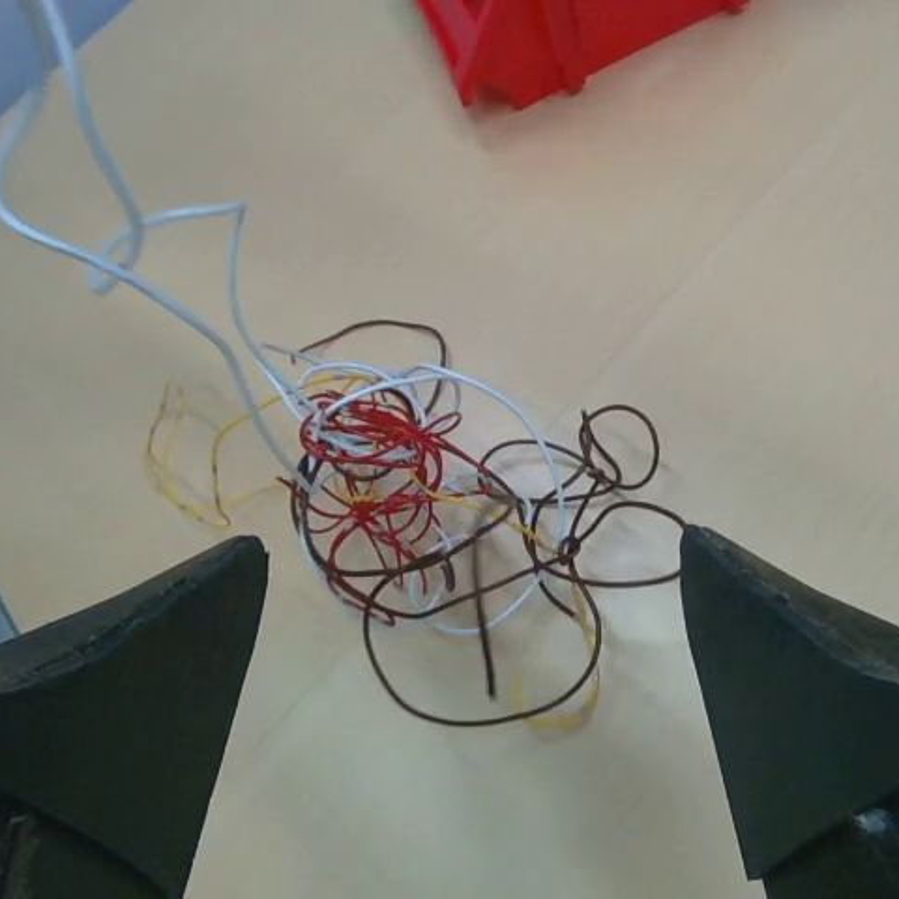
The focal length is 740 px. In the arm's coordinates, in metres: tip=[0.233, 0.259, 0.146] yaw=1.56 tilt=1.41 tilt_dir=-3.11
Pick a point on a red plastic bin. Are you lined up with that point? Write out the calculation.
Red plastic bin: pixel (523, 51)
Spot straight below the gripper: (582, 685)
Gap right in the image ≈ 0.001 m
Gap up in the image ≈ 0.283 m
Image right, in the arm's axes = (cos(yaw), sin(yaw)) = (cos(1.56), sin(1.56)) = (0.011, 1.000)
Image up, in the arm's axes = (-sin(yaw), cos(yaw)) = (-1.000, 0.011)
Move = gap right × image right + gap up × image up = 0.001 × (0.011, 1.000) + 0.283 × (-1.000, 0.011) = (-0.283, 0.004) m
New position = tip + move = (0.233, 0.259) + (-0.283, 0.004) = (-0.050, 0.263) m
Length of the move = √((-0.283)² + 0.004²) = 0.283 m
Lined up (within 0.02 m)? 0.283 ≥ 0.02, so no
